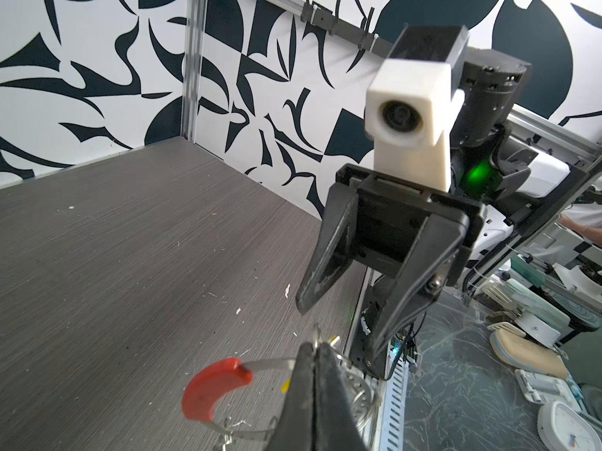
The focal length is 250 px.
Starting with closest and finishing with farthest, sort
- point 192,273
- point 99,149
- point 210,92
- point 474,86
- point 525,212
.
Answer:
point 474,86, point 525,212, point 192,273, point 99,149, point 210,92

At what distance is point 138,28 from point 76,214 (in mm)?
431

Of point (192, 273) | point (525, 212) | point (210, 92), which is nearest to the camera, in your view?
point (525, 212)

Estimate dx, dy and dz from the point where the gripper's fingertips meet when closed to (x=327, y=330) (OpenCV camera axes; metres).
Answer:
(0.051, 0.149, 0.416)

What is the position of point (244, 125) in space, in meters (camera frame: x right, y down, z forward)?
(-0.179, -0.305, 0.814)

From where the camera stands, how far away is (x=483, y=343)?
618mm

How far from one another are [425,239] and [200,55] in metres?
0.88

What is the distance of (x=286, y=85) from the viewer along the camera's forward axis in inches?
27.57

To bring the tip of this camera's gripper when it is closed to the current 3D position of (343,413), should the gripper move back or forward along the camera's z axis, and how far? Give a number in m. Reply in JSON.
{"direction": "back", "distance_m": 0.032}

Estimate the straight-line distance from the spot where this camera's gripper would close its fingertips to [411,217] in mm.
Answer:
103

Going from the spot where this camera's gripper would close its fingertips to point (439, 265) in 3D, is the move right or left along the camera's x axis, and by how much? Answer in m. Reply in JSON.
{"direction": "right", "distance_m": 0.070}

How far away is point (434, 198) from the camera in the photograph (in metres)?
0.16

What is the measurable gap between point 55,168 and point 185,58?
0.43 meters

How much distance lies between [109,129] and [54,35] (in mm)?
204

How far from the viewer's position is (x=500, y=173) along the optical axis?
0.23m

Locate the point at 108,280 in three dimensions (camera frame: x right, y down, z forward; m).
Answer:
(-0.325, 0.086, 0.447)

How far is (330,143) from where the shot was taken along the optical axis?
72.4 cm

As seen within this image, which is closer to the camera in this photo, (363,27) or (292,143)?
(363,27)

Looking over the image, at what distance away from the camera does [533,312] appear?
0.63 metres

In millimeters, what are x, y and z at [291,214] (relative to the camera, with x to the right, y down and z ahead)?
(-24, -32, 750)

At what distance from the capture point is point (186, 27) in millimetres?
708

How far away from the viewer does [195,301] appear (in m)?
0.47

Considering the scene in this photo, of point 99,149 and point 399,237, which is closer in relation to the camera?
point 399,237

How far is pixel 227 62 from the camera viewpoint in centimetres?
74.0

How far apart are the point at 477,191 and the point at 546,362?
634mm

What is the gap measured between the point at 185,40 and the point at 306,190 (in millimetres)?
538
